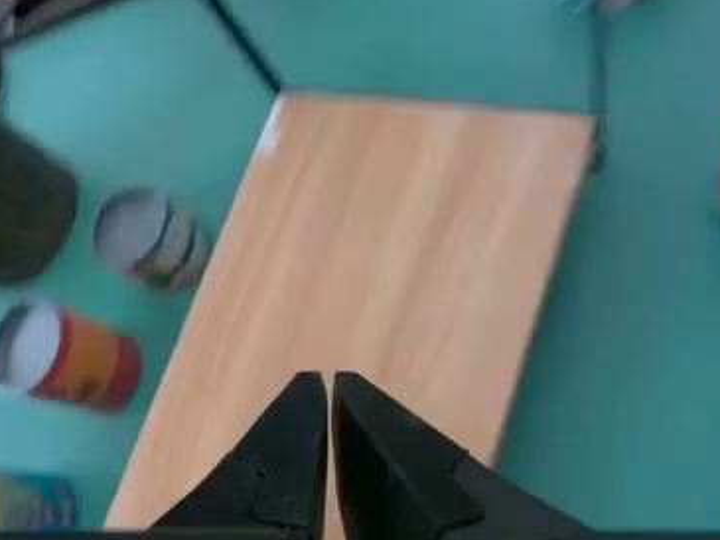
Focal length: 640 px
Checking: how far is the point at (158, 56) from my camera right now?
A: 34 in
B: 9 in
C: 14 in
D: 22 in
D
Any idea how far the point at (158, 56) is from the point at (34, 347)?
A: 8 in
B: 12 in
B
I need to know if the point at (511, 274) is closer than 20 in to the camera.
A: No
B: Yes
B
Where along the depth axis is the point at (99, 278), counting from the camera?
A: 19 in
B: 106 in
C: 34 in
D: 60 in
A
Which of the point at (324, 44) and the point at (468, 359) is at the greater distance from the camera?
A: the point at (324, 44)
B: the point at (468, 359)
A
